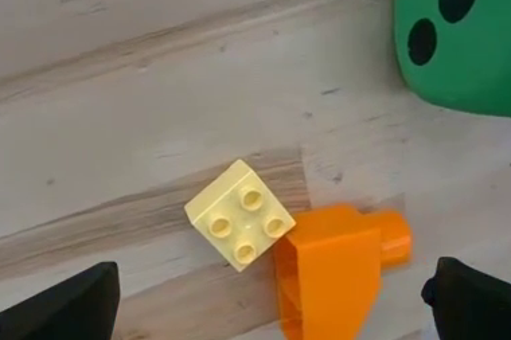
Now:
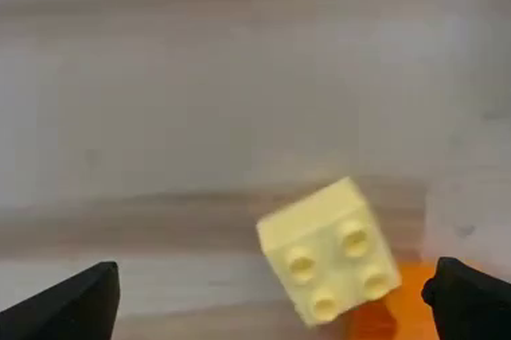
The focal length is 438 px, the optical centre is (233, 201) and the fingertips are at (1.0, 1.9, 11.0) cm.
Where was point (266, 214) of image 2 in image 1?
[191, 198]
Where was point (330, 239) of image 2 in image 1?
[235, 202]
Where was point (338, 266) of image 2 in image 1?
[246, 219]
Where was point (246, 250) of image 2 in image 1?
[185, 229]
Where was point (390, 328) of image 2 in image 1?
[294, 254]
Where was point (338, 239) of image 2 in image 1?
[240, 200]
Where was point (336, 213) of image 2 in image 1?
[235, 182]
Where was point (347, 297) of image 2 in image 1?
[260, 241]
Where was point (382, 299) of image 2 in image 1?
[285, 236]
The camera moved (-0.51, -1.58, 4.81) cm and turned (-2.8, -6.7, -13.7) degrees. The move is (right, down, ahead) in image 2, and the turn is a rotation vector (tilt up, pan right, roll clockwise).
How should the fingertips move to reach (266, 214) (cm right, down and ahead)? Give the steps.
Same point in image 1: (191, 198)
Lens distortion: small
With the camera's turn undone = (191, 198) rotated by (2.8, 6.7, 13.7) degrees = (246, 173)
Parallax in y = 173 - 214 = -41 px
Pixels from centre = 173 - 201 = -28 px
Depth = (focal length * move down - pixels from centre * move ahead) / parallax = (438 * (-1.58) - (-28) * 4.81) / (-41) = (-692.04 - (-134.68)) / (-41) = -557.36 / (-41) = 13.6 cm
Right of the camera = (x - centre x) * depth / focal length = (266 - 233) * 13.6 / 438 = 1.0 cm
Down from the camera = (y - centre y) * depth / focal length = (214 - 201) * 13.6 / 438 = 0.4 cm
From the fingertips = (right, down, depth) - fingertips = (1.0, 0.4, 13.6) - (1.0, 1.9, 11.0) = (0.0, -1.5, 2.6) cm
Is that point where the fingertips would close? no
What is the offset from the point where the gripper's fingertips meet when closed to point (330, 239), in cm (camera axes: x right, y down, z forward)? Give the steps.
Same point in image 1: (235, 202)
Lens distortion: small
With the camera's turn undone = (235, 202) rotated by (2.8, 6.7, 13.7) degrees = (288, 187)
Parallax in y = 187 - 239 = -52 px
Pixels from centre = 187 - 201 = -14 px
Depth = (focal length * move down - pixels from centre * move ahead) / parallax = (438 * (-1.58) - (-14) * 4.81) / (-52) = (-692.04 - (-67.34)) / (-52) = -624.7 / (-52) = 12.0 cm
Right of the camera = (x - centre x) * depth / focal length = (330 - 233) * 12.0 / 438 = 2.7 cm
Down from the camera = (y - centre y) * depth / focal length = (239 - 201) * 12.0 / 438 = 1.0 cm
From the fingertips = (right, down, depth) - fingertips = (2.7, 1.0, 12.0) - (1.0, 1.9, 11.0) = (1.7, -0.9, 1.0) cm
Is that point where the fingertips would close? maybe
